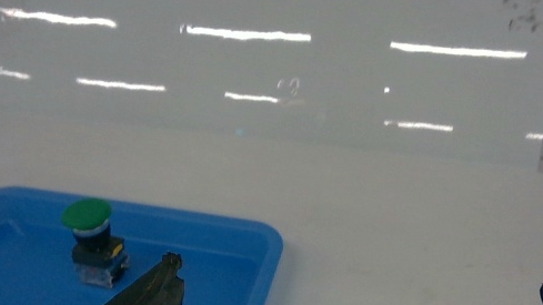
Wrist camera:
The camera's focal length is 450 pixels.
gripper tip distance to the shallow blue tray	42 centimetres
